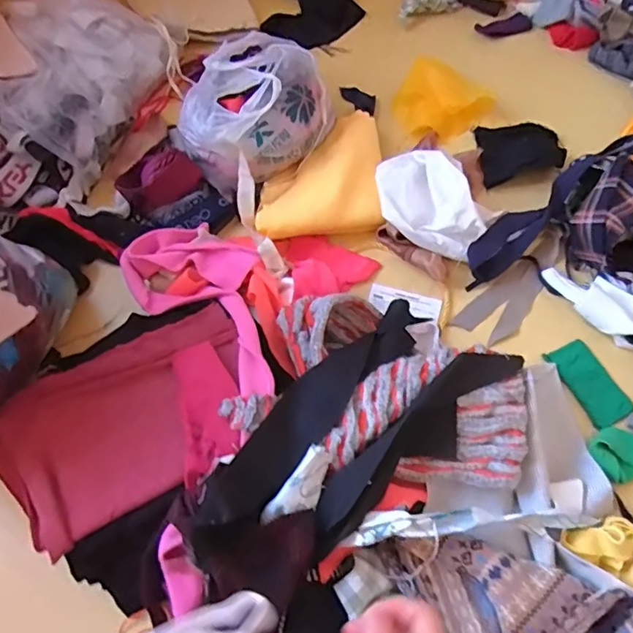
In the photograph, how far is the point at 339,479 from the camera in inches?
18.92

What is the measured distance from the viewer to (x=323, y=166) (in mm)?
704

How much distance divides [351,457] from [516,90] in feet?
2.357

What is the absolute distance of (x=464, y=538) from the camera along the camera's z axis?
492 mm

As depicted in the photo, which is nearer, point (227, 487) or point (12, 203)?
point (227, 487)

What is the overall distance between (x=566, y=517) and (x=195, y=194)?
0.590 metres

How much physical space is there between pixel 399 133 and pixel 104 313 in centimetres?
50.0

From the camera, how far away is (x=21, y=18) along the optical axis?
0.812m

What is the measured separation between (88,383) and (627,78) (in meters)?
0.884

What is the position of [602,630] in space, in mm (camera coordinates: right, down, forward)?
(251, 275, 451)

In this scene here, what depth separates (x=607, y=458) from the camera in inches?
21.65

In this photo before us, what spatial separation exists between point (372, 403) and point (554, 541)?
0.713ft

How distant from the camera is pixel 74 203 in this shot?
715mm

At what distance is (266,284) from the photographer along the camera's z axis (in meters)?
0.624

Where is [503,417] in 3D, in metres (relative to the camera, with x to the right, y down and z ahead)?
(0.185, 0.100, 0.511)

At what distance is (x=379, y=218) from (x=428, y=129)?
0.618ft

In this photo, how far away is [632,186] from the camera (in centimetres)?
62.8

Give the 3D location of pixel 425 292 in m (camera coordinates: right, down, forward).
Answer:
(0.146, -0.033, 0.690)

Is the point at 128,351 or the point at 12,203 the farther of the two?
the point at 12,203

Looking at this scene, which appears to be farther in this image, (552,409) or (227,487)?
(552,409)

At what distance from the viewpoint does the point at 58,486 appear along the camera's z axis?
498 millimetres

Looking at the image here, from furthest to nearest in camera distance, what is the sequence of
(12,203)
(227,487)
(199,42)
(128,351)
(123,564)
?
(199,42), (12,203), (128,351), (123,564), (227,487)

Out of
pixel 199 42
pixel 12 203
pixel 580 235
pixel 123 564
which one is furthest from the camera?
pixel 199 42
